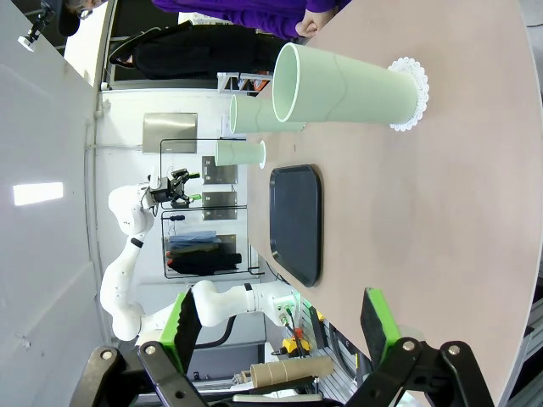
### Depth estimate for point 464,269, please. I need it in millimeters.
270 millimeters

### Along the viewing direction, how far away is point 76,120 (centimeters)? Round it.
322 centimeters

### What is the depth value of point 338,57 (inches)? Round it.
11 inches

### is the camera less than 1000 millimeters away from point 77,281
no

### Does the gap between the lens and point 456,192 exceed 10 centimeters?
yes

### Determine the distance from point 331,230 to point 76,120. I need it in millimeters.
3914 millimeters

